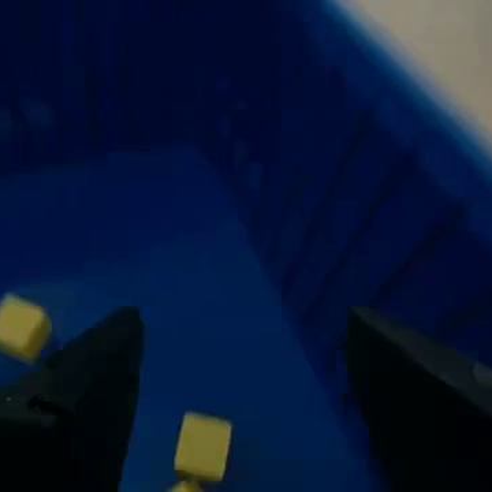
**For the yellow cube at pixel (19, 323), what's the left/right correction for the gripper (cm)? No need to be exact.**
left by 13 cm

**Tell me if the tool tip is pointed at the blue bin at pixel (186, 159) with no more than 2 cm of miss. (Y/N)**
N

**Up or down from the gripper's aim in the wrist cam: how far to the yellow cube at pixel (19, 323) (cm)? No need to be exact.**
down by 10 cm

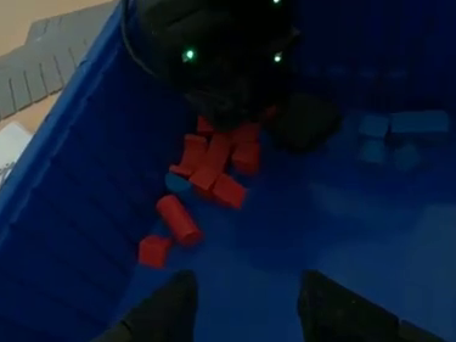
**For the red block at pixel (155, 245), what's the left/right correction for the gripper (cm)? No need to be exact.**
left by 8 cm

